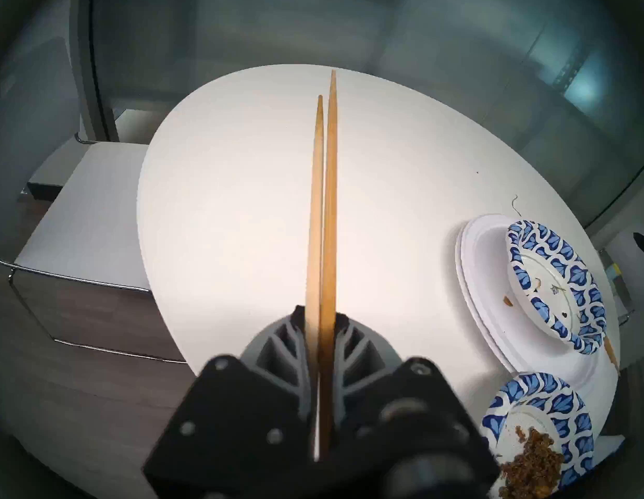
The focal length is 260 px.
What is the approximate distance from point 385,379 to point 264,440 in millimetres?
39

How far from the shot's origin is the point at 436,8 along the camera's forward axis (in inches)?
22.93

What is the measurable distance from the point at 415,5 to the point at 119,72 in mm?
936

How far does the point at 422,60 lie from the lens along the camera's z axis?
0.716m

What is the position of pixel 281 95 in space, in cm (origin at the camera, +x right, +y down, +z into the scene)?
(-7.2, -27.6, 43.2)

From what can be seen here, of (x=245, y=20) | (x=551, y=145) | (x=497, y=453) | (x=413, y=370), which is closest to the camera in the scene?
(x=413, y=370)

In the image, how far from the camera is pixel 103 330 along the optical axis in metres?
0.756

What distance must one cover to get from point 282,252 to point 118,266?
0.428 meters

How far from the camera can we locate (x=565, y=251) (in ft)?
0.989

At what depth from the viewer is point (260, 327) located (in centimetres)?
19.4

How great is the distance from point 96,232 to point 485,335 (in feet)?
2.317

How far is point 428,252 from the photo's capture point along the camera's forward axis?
0.296 metres

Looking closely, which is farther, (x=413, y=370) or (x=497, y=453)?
(x=497, y=453)

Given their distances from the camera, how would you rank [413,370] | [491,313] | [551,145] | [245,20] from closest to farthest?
[413,370] < [491,313] < [245,20] < [551,145]

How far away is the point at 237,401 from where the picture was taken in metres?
0.064

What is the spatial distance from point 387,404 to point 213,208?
0.238 m

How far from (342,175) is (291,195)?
0.293 feet

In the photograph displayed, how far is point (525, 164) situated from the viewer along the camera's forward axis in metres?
0.623

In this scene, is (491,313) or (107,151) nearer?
(491,313)

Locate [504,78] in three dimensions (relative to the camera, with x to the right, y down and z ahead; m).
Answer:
(0.626, -0.584, 0.724)

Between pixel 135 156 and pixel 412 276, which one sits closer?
pixel 412 276

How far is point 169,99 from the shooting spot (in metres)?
0.769

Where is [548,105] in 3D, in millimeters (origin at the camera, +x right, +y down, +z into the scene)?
(875, -555, 779)
